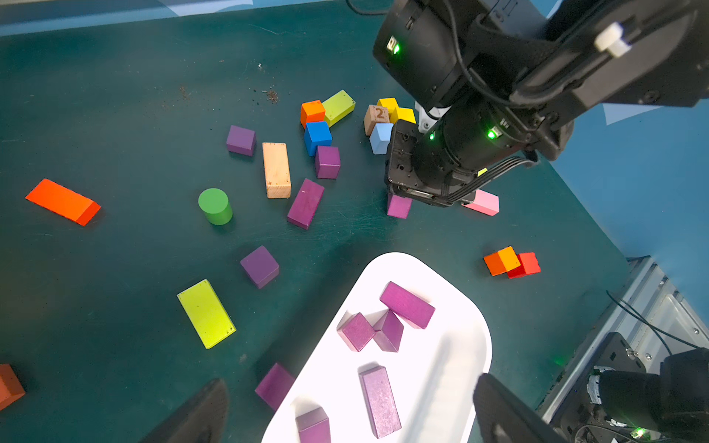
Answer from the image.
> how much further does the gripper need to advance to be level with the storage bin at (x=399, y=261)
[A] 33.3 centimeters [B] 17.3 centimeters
[B] 17.3 centimeters
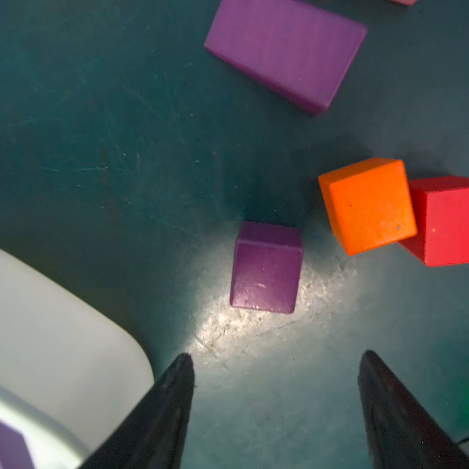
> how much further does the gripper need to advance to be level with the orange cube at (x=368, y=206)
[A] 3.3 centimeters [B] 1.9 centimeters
[A] 3.3 centimeters
